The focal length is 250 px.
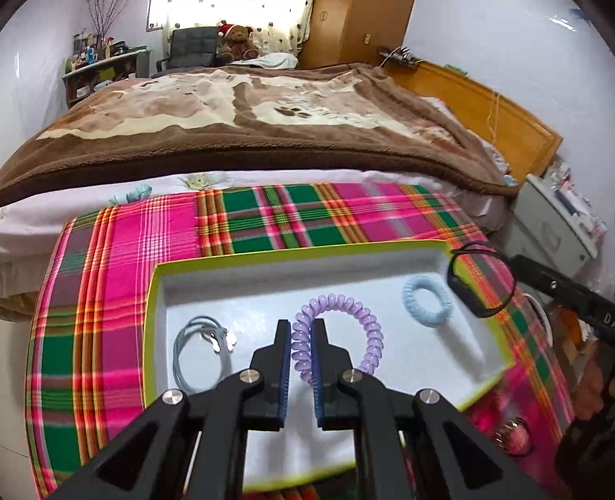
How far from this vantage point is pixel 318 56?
167.0 cm

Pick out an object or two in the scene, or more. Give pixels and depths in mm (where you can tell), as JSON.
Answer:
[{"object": "plaid cloth", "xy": [110, 246], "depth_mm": 191}, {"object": "bed", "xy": [262, 116]}, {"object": "tray", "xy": [155, 307], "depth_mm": 145}]

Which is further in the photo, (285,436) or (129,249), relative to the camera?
(129,249)

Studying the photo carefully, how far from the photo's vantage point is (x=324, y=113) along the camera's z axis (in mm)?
805

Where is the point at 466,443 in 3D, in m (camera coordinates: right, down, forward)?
(0.043, 0.051, 0.041)

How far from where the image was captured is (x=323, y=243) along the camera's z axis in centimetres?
25.0

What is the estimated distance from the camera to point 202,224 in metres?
0.233

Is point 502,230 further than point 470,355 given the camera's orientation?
Yes

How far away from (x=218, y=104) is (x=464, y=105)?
1319mm

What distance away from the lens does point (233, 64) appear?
1.614 metres

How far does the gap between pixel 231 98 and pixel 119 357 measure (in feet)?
3.029

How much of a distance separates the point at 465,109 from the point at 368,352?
157.0 cm

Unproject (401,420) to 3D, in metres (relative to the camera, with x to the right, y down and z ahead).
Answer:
(0.030, 0.052, 0.061)

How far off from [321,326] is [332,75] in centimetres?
174.9

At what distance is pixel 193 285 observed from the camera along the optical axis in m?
0.176

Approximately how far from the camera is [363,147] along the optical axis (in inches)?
18.36

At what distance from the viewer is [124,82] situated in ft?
3.012

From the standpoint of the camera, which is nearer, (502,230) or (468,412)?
(468,412)
